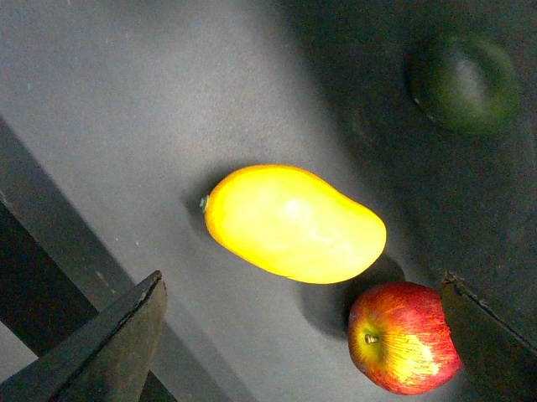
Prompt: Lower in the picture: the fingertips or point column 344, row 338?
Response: point column 344, row 338

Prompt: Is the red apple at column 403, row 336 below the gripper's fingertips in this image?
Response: yes

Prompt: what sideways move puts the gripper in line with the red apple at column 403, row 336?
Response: right 7.1 cm

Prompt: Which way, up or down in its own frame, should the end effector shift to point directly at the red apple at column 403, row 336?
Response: down

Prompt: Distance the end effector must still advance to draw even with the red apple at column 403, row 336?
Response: 5.5 cm

